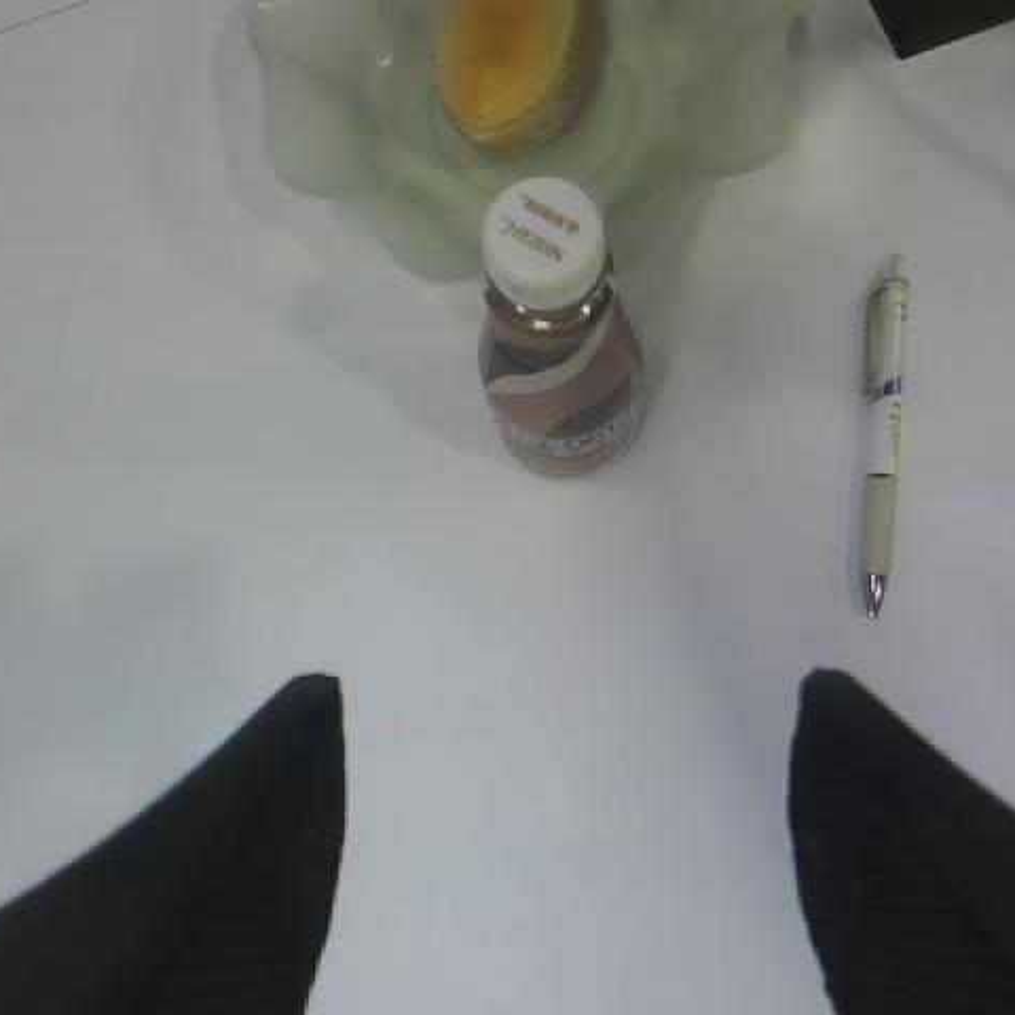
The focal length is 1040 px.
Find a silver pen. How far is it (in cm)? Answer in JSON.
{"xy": [887, 307], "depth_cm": 42.1}
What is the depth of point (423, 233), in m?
0.448
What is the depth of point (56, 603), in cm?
41.7
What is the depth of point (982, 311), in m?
0.426
